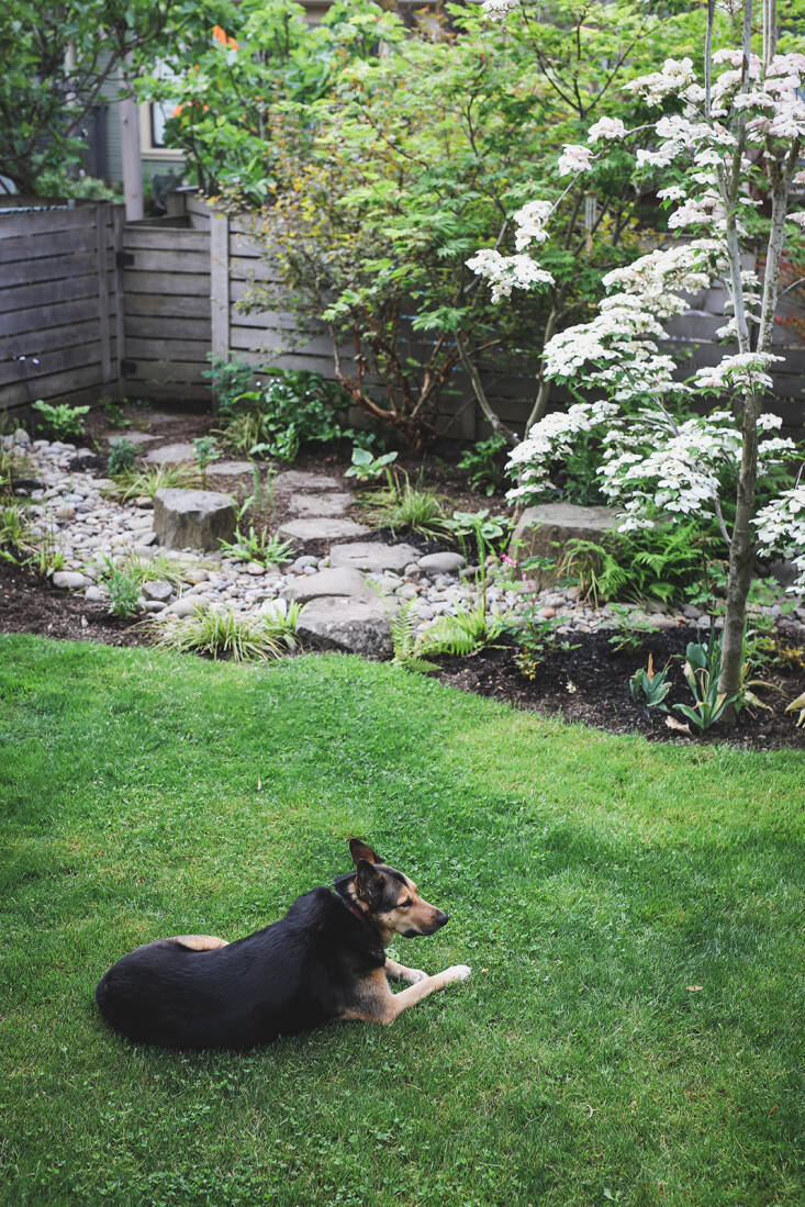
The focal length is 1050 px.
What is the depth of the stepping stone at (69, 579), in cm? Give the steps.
Edges: (51, 578), (92, 582)
Physical size ≈ 25.9 cm
Size in the image = √((92 - 51)² + (582 - 578)²) = 41 px
Depth = focal length × physical size / size in the image = 1050 × 25.9 / 41 = 663.3 cm
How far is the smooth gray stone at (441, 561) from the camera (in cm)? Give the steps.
Edges: (416, 563), (466, 561)
Physical size ≈ 32.7 cm
Size in the image = √((466 - 416)² + (563 - 561)²) = 50 px
Depth = focal length × physical size / size in the image = 1050 × 32.7 / 50 = 686.7 cm
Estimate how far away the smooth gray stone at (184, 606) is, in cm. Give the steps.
Edges: (162, 610), (205, 602)
Physical size ≈ 26.1 cm
Size in the image = √((205 - 162)² + (610 - 602)²) = 44 px
Depth = focal length × physical size / size in the image = 1050 × 26.1 / 44 = 622.8 cm
